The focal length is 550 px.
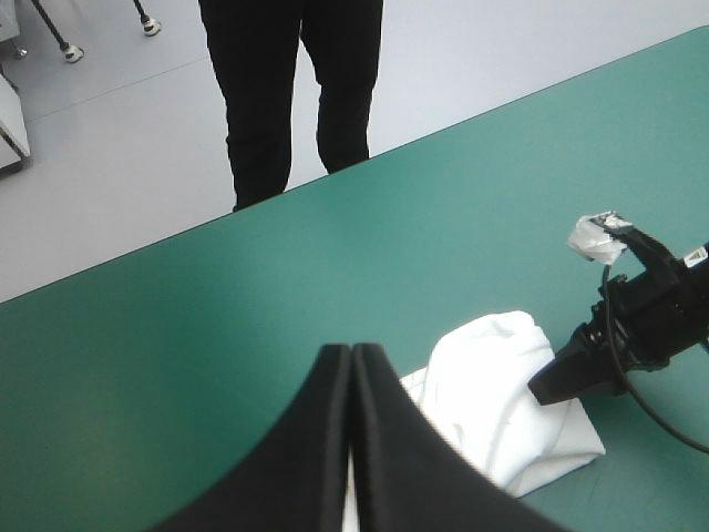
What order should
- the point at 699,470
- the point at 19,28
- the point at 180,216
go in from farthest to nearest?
the point at 19,28 > the point at 180,216 > the point at 699,470

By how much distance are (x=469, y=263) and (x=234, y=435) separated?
0.299 m

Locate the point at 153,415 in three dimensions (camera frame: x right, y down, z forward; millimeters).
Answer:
(-195, 175, 547)

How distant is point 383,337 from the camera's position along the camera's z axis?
0.562 meters

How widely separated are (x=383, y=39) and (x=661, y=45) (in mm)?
1453

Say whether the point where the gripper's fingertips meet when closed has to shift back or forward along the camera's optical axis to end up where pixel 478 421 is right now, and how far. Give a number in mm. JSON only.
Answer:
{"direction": "forward", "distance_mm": 370}

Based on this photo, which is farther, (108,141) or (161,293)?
(108,141)

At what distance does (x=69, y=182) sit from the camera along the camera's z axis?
1.979 meters

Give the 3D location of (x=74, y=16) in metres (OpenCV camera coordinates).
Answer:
(-1.326, -1.076, 2.670)

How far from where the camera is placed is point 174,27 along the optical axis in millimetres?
2496

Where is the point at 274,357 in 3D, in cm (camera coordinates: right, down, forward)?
(-7.8, 12.3, 56.6)

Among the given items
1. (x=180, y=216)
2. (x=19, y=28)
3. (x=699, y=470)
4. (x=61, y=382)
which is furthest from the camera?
(x=19, y=28)

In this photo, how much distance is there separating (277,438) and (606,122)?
0.723 meters

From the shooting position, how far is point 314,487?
67 millimetres

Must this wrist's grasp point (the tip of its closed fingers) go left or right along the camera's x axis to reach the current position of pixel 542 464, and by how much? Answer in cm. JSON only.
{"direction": "right", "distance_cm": 16.1}

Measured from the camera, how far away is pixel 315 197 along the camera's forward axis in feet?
2.264

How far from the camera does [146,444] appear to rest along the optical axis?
530mm

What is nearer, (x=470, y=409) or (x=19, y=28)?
(x=470, y=409)

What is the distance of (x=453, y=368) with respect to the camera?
0.524 meters

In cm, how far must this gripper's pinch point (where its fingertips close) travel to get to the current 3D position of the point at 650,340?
34.4

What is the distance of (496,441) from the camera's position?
18.75 inches

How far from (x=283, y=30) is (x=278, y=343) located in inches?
25.04

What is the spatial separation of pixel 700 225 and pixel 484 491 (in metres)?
0.634

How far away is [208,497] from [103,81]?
2568 millimetres

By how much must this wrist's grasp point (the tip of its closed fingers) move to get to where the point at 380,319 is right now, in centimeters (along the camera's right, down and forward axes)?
(3.0, 5.4, 45.4)

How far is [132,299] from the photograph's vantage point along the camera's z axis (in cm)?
63.4

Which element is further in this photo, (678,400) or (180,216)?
(180,216)
